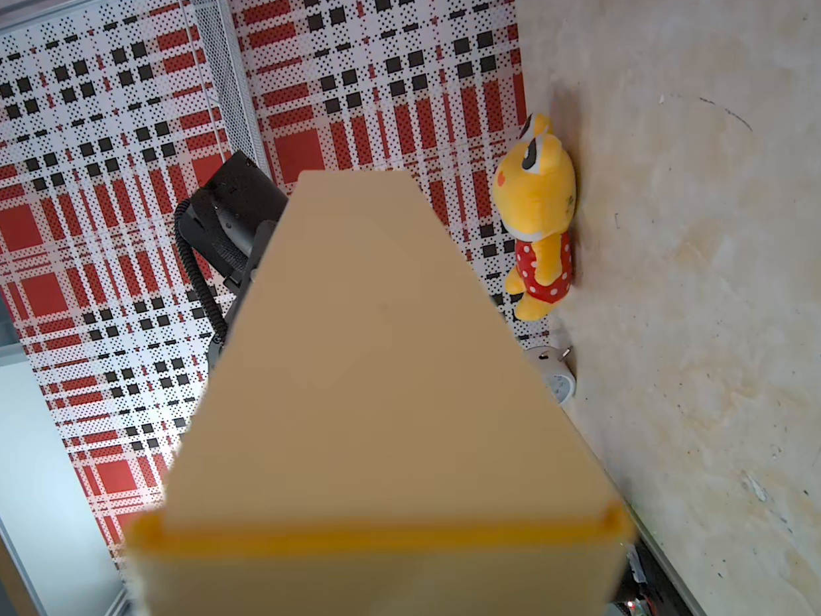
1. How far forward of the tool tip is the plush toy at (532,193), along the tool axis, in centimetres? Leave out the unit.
39.2
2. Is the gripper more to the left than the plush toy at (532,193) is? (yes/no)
Yes
